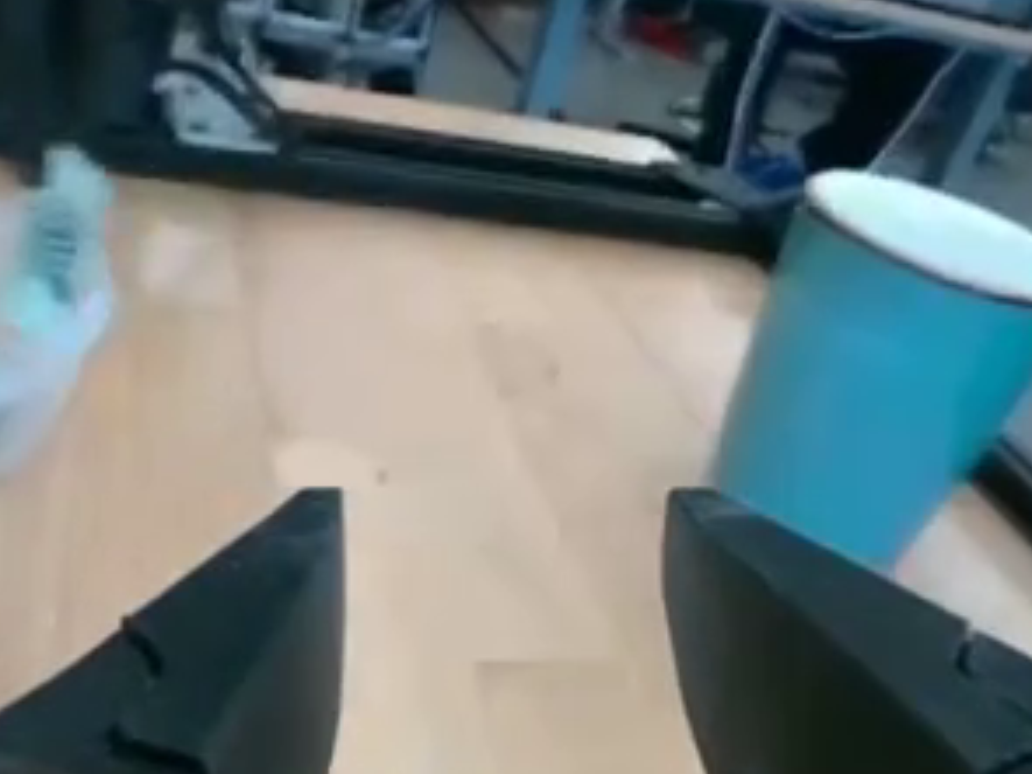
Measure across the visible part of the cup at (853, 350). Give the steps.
Physical size ≈ 8.4 cm
Opposite edges: (764, 306), (1002, 425)
Size in pixels = √((1002 − 764)² + (425 − 306)²) = 266 px
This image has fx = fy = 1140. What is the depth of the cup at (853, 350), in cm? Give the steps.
Distance from the camera = focal length × physical size / size in pixels = 1140 × 8.4 / 266 = 36.0 cm
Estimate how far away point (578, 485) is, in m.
0.412
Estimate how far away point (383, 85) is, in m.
2.260
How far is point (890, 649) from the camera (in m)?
0.071
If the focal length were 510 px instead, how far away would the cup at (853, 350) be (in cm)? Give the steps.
Distance from the camera = focal length × physical size / size in pixels = 510 × 8.4 / 266 = 16.1 cm
